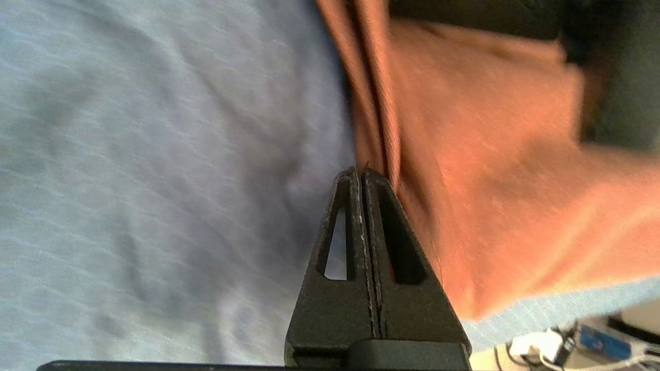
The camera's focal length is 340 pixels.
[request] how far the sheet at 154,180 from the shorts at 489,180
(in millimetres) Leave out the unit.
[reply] 139
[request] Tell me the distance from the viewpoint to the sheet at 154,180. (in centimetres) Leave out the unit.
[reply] 10.3
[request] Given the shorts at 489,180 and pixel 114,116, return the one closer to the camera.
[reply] pixel 114,116
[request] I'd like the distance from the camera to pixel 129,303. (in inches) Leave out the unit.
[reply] 4.2
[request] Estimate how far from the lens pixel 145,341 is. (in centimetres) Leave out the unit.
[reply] 11.3
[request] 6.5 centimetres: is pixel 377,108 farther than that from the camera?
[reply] Yes
